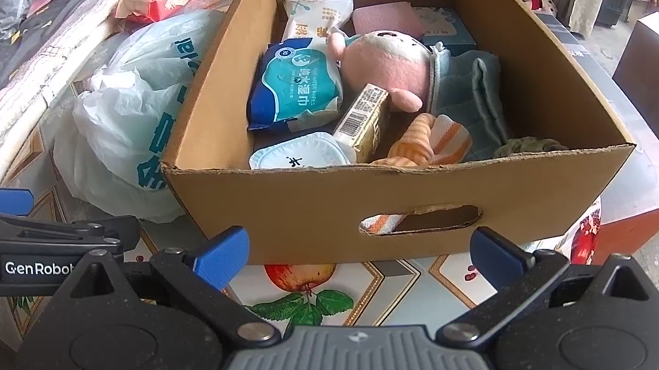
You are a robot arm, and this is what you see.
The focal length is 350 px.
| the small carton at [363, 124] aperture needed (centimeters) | 3.7 |
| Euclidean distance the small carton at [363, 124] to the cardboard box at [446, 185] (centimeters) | 10.8 |
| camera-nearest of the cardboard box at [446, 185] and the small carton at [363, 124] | cardboard box |
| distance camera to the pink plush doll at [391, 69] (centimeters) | 30.6 |
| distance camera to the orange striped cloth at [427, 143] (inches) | 10.7 |
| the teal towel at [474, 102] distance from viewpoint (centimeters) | 31.9 |
